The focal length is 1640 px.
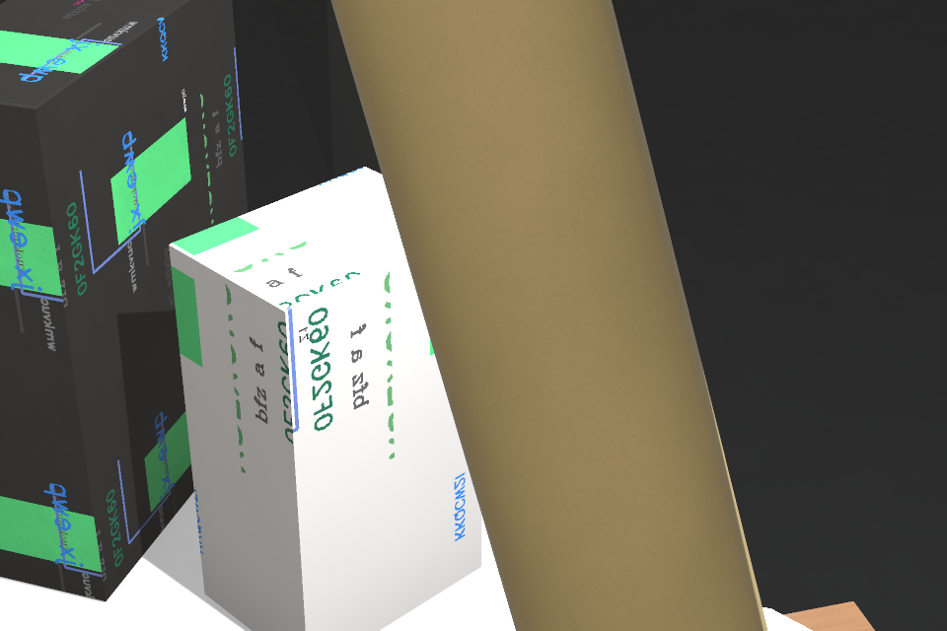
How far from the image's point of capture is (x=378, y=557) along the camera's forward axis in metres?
0.600

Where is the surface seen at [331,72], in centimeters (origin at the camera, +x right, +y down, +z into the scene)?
(-19.1, -32.8, 221.2)

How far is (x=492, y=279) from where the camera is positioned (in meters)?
0.286

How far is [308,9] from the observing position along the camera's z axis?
293.7cm

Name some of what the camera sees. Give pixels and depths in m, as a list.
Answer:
- box (319, 416): 0.549 m

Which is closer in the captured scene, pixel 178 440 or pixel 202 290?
pixel 202 290

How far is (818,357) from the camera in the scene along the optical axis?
192.6cm

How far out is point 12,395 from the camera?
59.3 centimetres

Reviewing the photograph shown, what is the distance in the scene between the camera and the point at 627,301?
290 millimetres

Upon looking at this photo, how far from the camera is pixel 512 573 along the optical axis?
0.312 metres

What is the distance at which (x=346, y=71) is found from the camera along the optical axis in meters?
2.173

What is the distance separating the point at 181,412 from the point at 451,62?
0.417 metres

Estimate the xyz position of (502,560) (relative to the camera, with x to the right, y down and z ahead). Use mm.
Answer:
(6, 47, 314)

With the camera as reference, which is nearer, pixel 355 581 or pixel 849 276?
pixel 355 581

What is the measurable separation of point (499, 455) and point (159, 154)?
0.347m

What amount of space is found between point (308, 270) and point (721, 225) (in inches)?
67.88

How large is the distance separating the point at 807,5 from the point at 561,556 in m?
2.793

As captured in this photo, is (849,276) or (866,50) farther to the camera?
(866,50)
